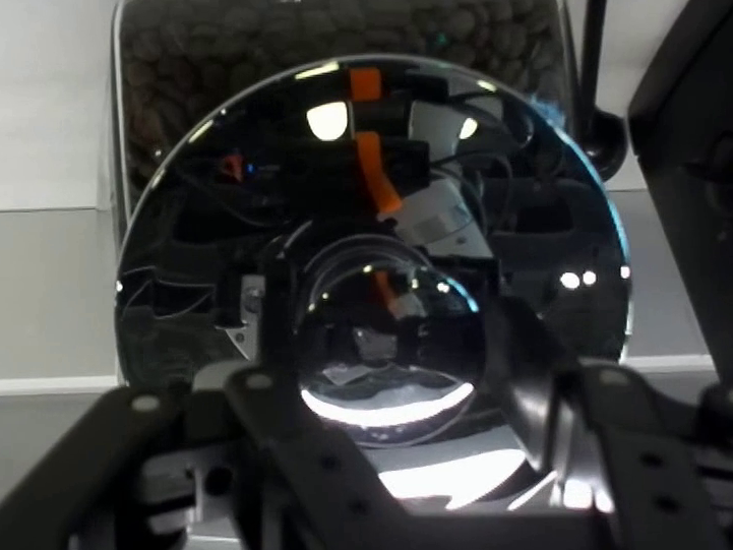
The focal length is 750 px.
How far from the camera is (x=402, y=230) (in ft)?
0.578

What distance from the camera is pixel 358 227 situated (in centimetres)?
17.5

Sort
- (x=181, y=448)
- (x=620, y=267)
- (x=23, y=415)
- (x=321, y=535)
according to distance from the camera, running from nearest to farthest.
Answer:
(x=321, y=535) < (x=181, y=448) < (x=620, y=267) < (x=23, y=415)

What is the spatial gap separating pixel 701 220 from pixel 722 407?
0.211m

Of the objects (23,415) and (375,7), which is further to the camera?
(23,415)

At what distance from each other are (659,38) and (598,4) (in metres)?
0.041

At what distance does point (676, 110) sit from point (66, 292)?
298 mm

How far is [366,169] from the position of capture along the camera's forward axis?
0.571ft

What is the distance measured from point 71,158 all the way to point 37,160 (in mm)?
17

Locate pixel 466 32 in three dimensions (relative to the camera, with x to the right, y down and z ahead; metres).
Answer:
(0.026, -0.066, 0.204)

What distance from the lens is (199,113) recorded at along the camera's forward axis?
0.199 metres

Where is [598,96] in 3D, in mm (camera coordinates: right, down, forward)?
(108, -85, 368)

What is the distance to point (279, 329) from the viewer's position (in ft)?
0.482

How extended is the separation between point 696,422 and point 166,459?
84mm

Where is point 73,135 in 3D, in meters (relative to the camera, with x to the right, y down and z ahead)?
(-0.141, -0.067, 0.341)

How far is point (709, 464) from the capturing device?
0.405 feet

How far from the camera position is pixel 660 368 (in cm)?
40.8

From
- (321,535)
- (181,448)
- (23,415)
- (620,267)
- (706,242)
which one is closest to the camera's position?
(321,535)

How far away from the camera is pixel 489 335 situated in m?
0.172

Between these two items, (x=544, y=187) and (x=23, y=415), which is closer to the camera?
(x=544, y=187)

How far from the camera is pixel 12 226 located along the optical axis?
38.4 cm

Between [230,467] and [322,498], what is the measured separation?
3.2cm

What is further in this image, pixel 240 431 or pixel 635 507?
pixel 240 431
